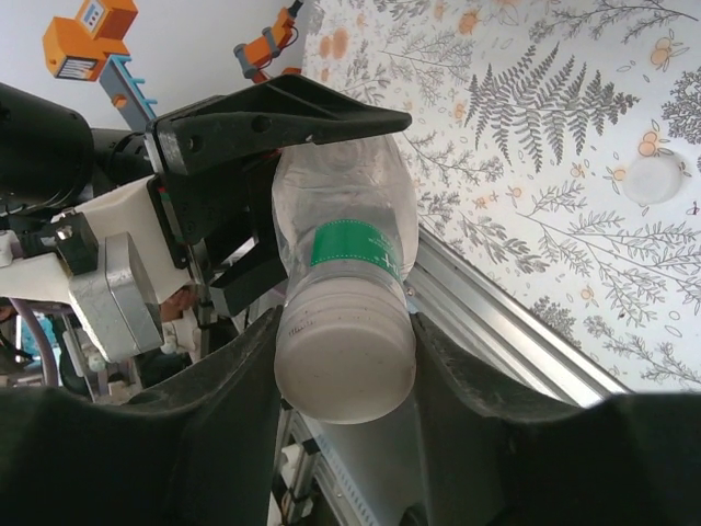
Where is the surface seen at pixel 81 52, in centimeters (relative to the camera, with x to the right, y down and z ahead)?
(-37.3, -28.8, 58.7)

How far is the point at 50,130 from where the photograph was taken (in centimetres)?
21.5

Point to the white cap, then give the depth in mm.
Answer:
[342, 367], 115 mm

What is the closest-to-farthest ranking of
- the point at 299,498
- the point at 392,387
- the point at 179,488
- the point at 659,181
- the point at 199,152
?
the point at 179,488
the point at 392,387
the point at 199,152
the point at 659,181
the point at 299,498

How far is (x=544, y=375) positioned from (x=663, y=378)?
95 millimetres

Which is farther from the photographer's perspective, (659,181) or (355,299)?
(659,181)

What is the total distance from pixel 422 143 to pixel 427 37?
109mm

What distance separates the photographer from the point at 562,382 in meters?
0.38

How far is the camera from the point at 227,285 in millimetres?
220

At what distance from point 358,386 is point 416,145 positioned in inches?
16.44

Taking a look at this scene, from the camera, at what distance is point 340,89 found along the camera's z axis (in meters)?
0.61

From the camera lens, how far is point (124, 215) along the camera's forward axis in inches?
7.43

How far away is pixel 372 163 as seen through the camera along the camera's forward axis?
206 mm

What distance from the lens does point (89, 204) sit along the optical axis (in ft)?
0.60

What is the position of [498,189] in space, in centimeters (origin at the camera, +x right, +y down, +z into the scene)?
(13.8, -6.8, 40.7)

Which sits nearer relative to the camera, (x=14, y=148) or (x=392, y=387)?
(x=392, y=387)

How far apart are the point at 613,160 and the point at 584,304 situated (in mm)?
115

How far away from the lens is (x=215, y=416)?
0.231 ft
